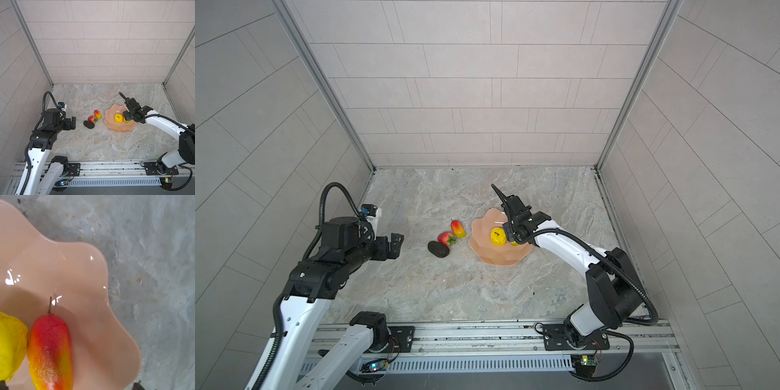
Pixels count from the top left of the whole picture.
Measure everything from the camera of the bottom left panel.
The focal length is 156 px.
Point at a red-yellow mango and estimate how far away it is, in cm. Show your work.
Location: (50, 358)
Edge pixels: (27, 352), (72, 350)
Span in pixels = √((72 − 27)² + (352 − 350)²) = 45 px
Actual span ≈ 4.4 cm
Distance from the camera = focal length × actual span / span in pixels = 156 × 4.4 / 45 = 15.3 cm
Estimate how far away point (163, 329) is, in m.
0.214
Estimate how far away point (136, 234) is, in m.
0.218
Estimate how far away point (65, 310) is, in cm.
18.2
